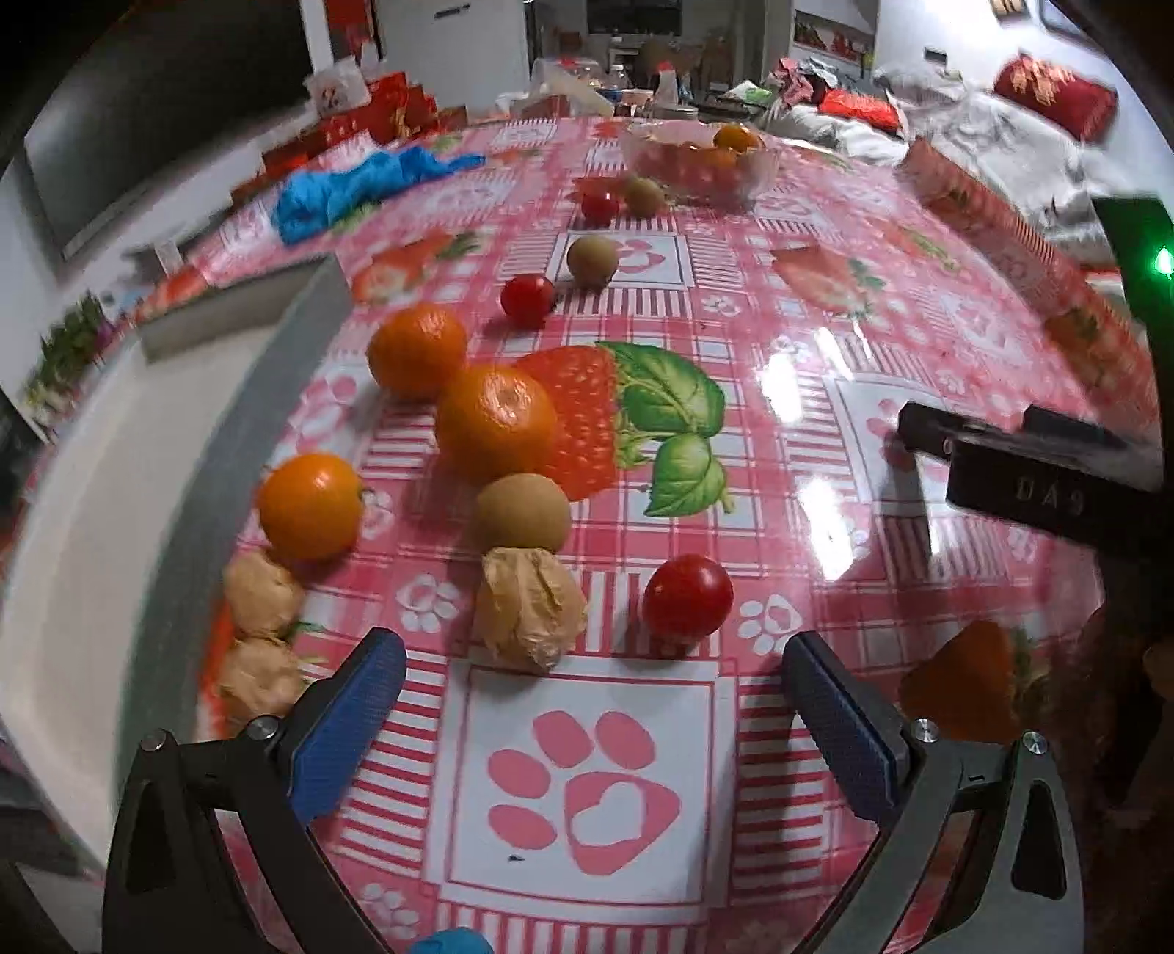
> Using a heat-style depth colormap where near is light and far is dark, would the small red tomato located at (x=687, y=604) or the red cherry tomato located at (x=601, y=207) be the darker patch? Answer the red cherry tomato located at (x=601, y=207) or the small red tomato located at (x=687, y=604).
the red cherry tomato
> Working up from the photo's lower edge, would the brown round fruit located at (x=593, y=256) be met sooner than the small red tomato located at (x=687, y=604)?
no
